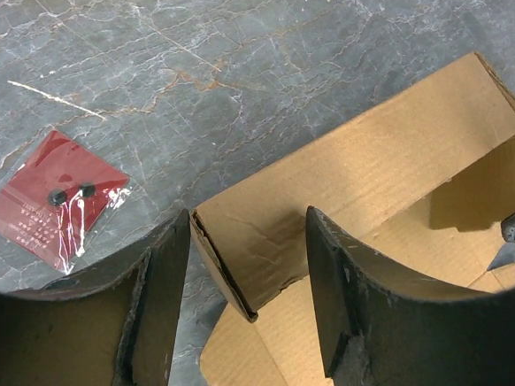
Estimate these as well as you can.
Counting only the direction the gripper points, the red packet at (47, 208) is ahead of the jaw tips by 1.7 in.
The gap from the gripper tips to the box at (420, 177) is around 3.5 in.
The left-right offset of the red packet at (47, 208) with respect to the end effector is 4.9 in left.
